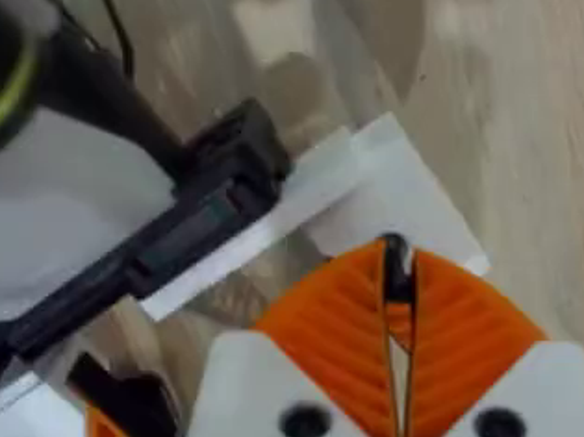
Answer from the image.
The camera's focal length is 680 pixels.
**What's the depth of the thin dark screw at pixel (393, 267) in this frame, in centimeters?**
The depth is 19.1 centimeters.

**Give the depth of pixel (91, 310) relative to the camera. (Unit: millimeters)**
Somewhere near 197 millimeters.

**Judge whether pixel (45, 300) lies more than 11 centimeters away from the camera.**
Yes

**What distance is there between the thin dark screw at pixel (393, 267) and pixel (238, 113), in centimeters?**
The distance is about 7.1 centimeters.

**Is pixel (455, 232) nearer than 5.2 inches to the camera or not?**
No

